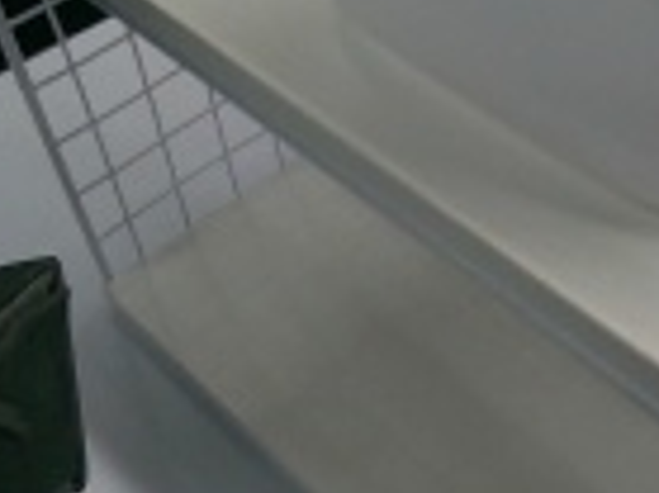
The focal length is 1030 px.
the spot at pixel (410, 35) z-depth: 201 mm
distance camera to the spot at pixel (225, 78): 224 mm
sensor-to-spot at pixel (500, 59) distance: 181 mm
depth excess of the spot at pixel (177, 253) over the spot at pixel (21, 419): 361 mm
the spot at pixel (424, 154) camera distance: 192 mm
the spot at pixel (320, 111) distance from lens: 203 mm
